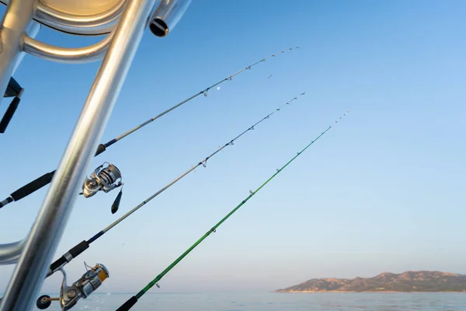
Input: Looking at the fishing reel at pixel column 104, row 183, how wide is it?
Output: 0.112 metres
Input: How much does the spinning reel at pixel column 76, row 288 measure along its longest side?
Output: 0.181 metres
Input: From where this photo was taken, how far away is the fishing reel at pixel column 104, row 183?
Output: 1.266 metres
